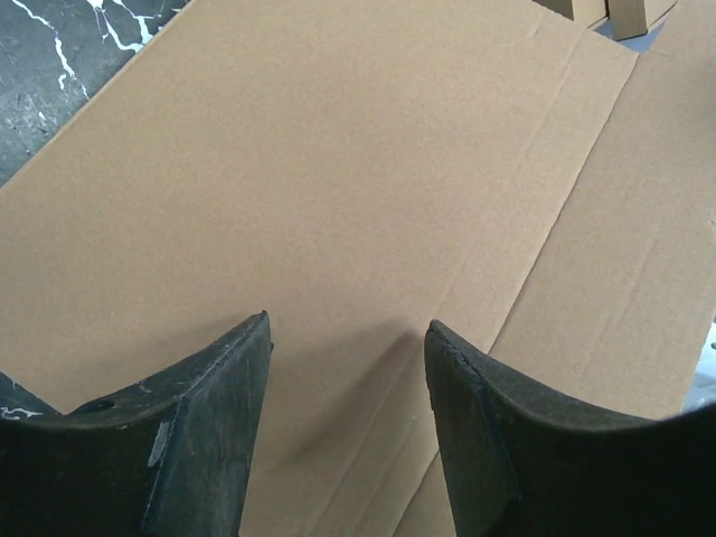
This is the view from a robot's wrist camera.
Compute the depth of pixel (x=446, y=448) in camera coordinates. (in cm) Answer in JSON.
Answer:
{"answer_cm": 11.1}
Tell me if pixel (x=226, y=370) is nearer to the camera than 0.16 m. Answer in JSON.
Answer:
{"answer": true}
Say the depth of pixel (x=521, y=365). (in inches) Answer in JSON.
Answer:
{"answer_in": 6.3}
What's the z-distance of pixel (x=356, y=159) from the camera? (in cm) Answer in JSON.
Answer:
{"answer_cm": 18.2}
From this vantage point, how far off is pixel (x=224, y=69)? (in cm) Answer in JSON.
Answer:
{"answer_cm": 19.2}
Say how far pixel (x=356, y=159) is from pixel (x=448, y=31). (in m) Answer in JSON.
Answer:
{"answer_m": 0.080}
